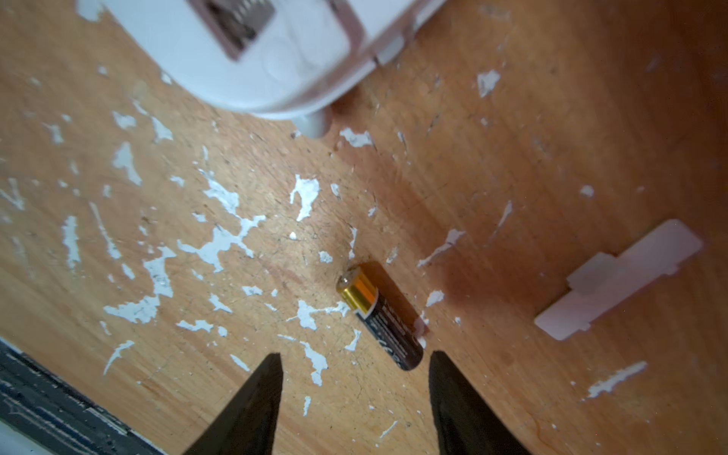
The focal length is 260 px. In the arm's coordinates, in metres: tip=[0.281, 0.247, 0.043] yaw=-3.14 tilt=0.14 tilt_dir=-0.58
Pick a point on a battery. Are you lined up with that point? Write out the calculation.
Battery: at (370, 305)
Where the gripper would land: (363, 330)
Error right in the picture: about 0.003 m
Error up in the picture: about 0.013 m
Picture right, in the arm's axes = (cos(yaw), sin(yaw)) = (cos(-3.14), sin(-3.14)) = (-1.000, -0.002)
Picture up, in the arm's axes = (-sin(yaw), cos(yaw)) = (0.002, -1.000)
Move = error right * picture right + error up * picture up = 0.003 * (-1.000, -0.002) + 0.013 * (0.002, -1.000) = (-0.003, -0.013) m
Goal = tip + move = (0.281, 0.247) + (-0.003, -0.013) = (0.278, 0.234) m
Length of the move = sqrt((-0.003)^2 + (-0.013)^2) = 0.013 m
Lined up (within 0.02 m)? 0.013 < 0.02, so yes
